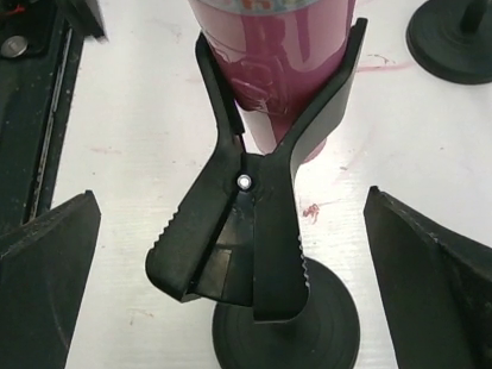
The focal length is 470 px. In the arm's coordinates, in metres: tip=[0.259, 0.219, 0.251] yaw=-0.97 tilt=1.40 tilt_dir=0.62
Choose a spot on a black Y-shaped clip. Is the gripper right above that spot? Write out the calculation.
Black Y-shaped clip: pixel (229, 248)
Going straight down, the gripper lands at: (231, 204)
Error right in the picture ≈ 0.003 m
Error up in the picture ≈ -0.024 m
Picture right, in the arm's axes = (cos(yaw), sin(yaw)) = (cos(-0.97), sin(-0.97)) = (0.565, -0.825)
Picture up, in the arm's axes = (-sin(yaw), cos(yaw)) = (0.825, 0.565)
Move = error right × picture right + error up × picture up = 0.003 × (0.565, -0.825) + (-0.024) × (0.825, 0.565) = (-0.018, -0.016) m
Target = tip + move = (0.259, 0.219) + (-0.018, -0.016) = (0.241, 0.203) m
Length of the move = √((-0.018)² + (-0.016)²) = 0.024 m
Lined up (within 0.02 m)? 0.024 ≥ 0.02, so no
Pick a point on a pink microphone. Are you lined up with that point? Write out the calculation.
Pink microphone: pixel (279, 22)
Going straight down, the gripper lands at: (231, 204)
Error right in the picture ≈ 0.017 m
Error up in the picture ≈ 0.009 m
Picture right, in the arm's axes = (cos(yaw), sin(yaw)) = (cos(-0.97), sin(-0.97)) = (0.565, -0.825)
Picture up, in the arm's axes = (-sin(yaw), cos(yaw)) = (0.825, 0.565)
Move = error right × picture right + error up × picture up = 0.017 × (0.565, -0.825) + 0.009 × (0.825, 0.565) = (0.017, -0.009) m
Target = tip + move = (0.259, 0.219) + (0.017, -0.009) = (0.276, 0.210) m
Length of the move = √(0.017² + (-0.009)²) = 0.019 m
Lined up (within 0.02 m)? 0.019 < 0.02, so yes
